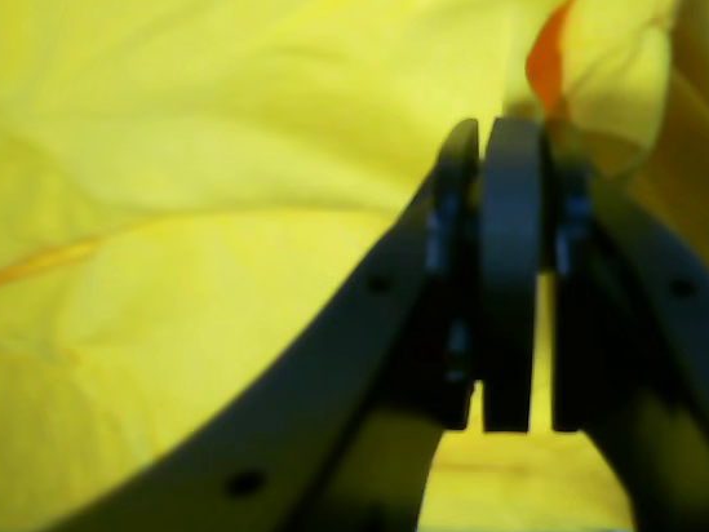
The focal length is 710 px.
**Compare the depth of the cloth at [190, 93] and pixel [44, 444]. Which is farther?**
pixel [44, 444]

**From the camera's point of view, which is nearer: pixel [153, 260] or pixel [302, 380]?**
pixel [302, 380]

**Say the depth of pixel [70, 351]. (Unit: inches) Number only.**
10.9

**Pick the nearer of pixel [575, 18] and pixel [324, 9].**
pixel [575, 18]

**I want to know how far pixel [70, 351] is from the cloth at [190, 93]. (Unit: inches) Number only.**
4.2

